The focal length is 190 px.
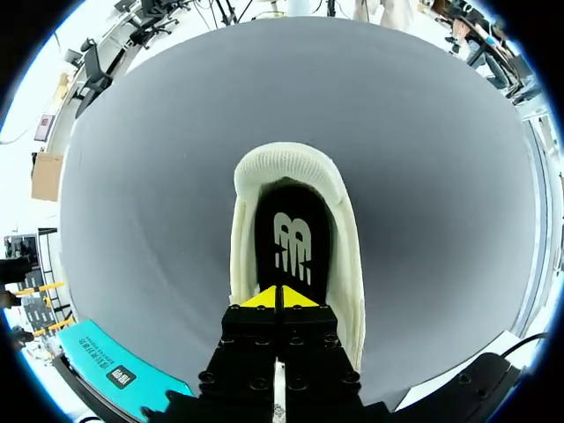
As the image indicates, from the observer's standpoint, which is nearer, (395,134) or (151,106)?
(395,134)

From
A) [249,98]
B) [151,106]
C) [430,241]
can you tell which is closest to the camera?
[430,241]

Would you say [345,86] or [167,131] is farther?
[167,131]

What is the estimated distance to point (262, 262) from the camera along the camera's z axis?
13.7 cm

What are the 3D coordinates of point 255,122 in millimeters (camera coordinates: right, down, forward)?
(-28, -107, 191)

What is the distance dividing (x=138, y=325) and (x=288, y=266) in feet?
1.015

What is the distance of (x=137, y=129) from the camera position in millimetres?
218

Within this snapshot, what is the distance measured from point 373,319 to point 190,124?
0.327 m

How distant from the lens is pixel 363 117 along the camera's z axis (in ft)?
0.574

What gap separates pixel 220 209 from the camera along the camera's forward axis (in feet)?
0.633

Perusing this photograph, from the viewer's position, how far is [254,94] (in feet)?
0.630

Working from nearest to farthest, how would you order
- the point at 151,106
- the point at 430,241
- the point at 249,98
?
the point at 430,241, the point at 249,98, the point at 151,106

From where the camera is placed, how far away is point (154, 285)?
0.675ft

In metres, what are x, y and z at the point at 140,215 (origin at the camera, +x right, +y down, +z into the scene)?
(-0.198, -0.001, 0.211)

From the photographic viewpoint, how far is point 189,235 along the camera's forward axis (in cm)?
19.8

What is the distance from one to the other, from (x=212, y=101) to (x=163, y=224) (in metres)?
0.171

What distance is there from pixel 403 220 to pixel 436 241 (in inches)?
2.33

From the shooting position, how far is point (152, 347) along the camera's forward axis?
0.691 feet

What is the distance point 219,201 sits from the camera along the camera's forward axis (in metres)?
0.193

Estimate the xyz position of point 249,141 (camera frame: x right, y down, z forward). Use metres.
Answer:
(-0.033, -0.082, 0.191)

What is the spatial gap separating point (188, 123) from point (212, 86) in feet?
0.210

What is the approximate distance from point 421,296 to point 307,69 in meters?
0.320

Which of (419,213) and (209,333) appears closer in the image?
(419,213)
